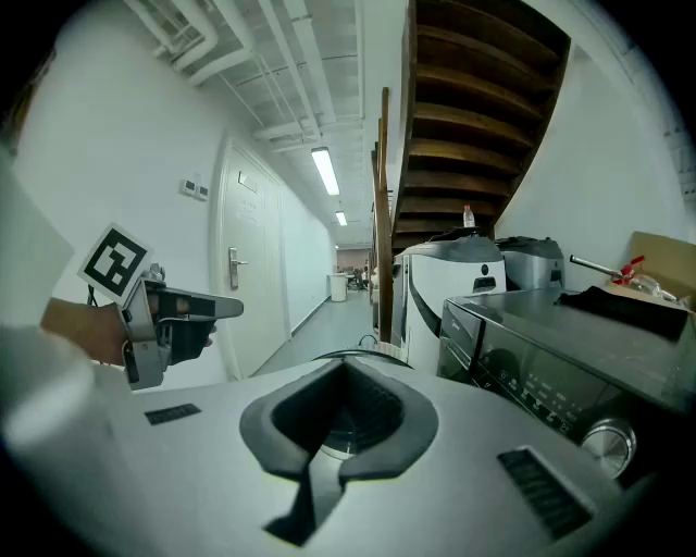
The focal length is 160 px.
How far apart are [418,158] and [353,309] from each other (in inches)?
112.27

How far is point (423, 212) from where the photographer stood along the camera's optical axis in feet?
4.793

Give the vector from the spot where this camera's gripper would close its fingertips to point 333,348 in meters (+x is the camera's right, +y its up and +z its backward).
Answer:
(-0.133, -0.771, -1.668)

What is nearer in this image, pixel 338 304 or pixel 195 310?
pixel 195 310

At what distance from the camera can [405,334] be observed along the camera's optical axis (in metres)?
0.953

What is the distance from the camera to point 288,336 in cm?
202.7

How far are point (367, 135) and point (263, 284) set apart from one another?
6.975 ft

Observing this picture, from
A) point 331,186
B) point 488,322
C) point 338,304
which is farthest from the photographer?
point 338,304

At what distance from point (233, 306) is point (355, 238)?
4.427 metres

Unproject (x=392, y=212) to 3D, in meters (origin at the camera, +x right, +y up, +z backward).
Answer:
(0.479, 0.656, -1.606)

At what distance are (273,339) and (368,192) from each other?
3199 millimetres

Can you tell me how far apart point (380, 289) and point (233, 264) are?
4.725 ft

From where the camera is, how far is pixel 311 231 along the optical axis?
325.0 cm

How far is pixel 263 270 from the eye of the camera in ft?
5.327

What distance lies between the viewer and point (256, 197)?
1465mm

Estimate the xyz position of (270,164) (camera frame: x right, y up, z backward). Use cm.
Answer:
(-90.9, 134.3, -166.4)

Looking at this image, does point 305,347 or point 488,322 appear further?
point 305,347

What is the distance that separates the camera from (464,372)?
0.298 metres

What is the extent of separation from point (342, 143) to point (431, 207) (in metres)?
1.444

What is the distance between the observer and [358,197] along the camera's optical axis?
3514 millimetres

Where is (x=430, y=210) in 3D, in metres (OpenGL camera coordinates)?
(0.814, 0.633, -1.427)

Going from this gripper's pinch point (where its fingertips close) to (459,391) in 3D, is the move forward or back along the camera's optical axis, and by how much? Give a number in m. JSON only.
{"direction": "back", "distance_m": 0.049}

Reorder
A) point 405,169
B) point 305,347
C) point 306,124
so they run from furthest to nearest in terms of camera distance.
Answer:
point 305,347 → point 306,124 → point 405,169

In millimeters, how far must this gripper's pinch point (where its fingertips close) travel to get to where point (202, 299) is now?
158

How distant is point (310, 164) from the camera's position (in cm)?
227.6

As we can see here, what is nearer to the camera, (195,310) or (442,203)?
(195,310)

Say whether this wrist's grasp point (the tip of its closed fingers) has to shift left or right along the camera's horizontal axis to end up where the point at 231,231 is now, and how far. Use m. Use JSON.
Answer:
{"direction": "left", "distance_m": 0.928}
